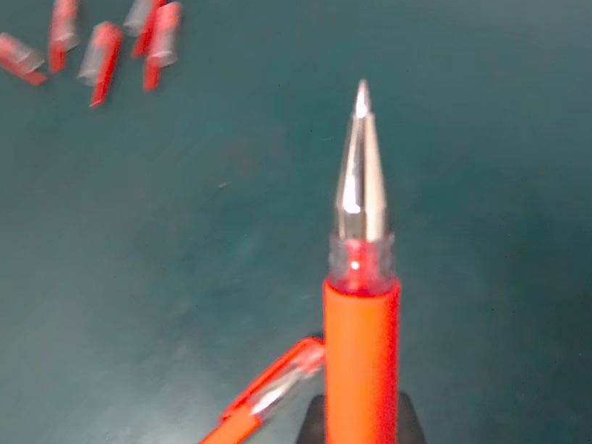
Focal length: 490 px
Q1. Tell me how far into the scene the spot at (193, 0) sits, measured from the camera.
(A) 12 in
(B) 8 in
A1. (A)

Q2. Let me know the depth of the uncapped pen seen at (361, 325).
(A) 3 in
(B) 1 in
A2. (A)

Q3. Let me know how far beyond the spot at (370, 416) the spot at (525, 152) sits along the viewing direction.
(A) 8 in
(B) 4 in
(C) 5 in
A3. (C)

Q4. Which is closer: the spot at (267, 354), the spot at (84, 62)?
(A) the spot at (84, 62)
(B) the spot at (267, 354)
A4. (B)

Q5. Estimate how far from the lens the spot at (153, 330) is.
(A) 9 in
(B) 13 in
A5. (A)

Q6. Where along the depth axis is the spot at (189, 94), counting from the camera?
(A) 5 in
(B) 11 in
A6. (B)

